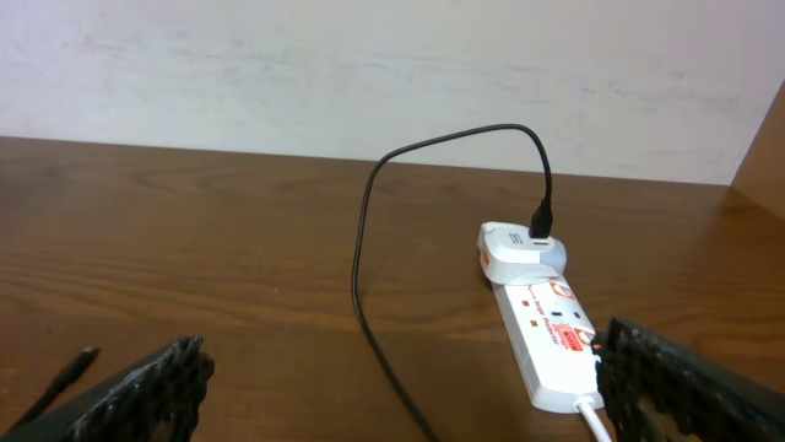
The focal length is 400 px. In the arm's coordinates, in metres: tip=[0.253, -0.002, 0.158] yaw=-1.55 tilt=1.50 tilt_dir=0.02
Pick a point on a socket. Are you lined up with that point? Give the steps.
Socket: pixel (547, 312)
Spot straight below the gripper: below the image
Error right in the image ~ 0.133 m
Error up in the image ~ 0.173 m
Image right, in the arm's axes = (cos(yaw), sin(yaw)) = (cos(-1.55), sin(-1.55)) = (0.021, -1.000)
Image up, in the arm's axes = (-sin(yaw), cos(yaw)) = (1.000, 0.021)
Move = error right * image right + error up * image up = 0.133 * (0.021, -1.000) + 0.173 * (1.000, 0.021) = (0.176, -0.129) m
Goal = tip + move = (0.253, -0.002) + (0.176, -0.129) = (0.429, -0.131) m
Length of the move = sqrt(0.176**2 + (-0.129)**2) = 0.218 m
Lined up (within 0.02 m)? 0.218 >= 0.02, so no
